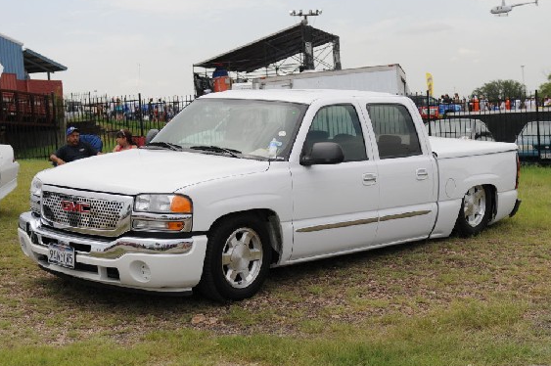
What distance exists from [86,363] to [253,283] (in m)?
1.99

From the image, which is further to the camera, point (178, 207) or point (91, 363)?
point (178, 207)

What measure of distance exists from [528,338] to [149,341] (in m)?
2.52

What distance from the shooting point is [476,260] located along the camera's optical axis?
8079 millimetres

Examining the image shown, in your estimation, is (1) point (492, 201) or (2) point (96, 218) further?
(1) point (492, 201)

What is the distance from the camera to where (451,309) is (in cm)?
619

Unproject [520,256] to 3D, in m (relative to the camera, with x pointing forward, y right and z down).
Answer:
(8.32, 2.48, 0.75)

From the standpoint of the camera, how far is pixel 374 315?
20.3 feet

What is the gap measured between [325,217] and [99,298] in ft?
6.65

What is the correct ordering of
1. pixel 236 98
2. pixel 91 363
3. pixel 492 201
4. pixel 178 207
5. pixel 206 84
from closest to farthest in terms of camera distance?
1. pixel 91 363
2. pixel 178 207
3. pixel 236 98
4. pixel 492 201
5. pixel 206 84

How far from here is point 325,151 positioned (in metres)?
6.83

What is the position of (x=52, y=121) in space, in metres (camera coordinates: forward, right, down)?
(30.50, -8.31, -2.28)

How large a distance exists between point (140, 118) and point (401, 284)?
1718cm

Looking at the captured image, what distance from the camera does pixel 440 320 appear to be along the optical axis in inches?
231

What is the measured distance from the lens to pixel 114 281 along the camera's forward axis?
614cm

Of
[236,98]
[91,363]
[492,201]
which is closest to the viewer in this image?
[91,363]

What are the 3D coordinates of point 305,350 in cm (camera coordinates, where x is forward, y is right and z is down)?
(510, 19, 104)

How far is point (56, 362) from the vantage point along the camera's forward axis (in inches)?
193

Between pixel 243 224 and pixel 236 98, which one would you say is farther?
pixel 236 98

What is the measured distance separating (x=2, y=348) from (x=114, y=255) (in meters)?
1.09

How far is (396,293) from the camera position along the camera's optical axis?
22.5 feet

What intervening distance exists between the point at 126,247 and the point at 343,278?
2252 mm

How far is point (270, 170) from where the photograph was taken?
668 cm
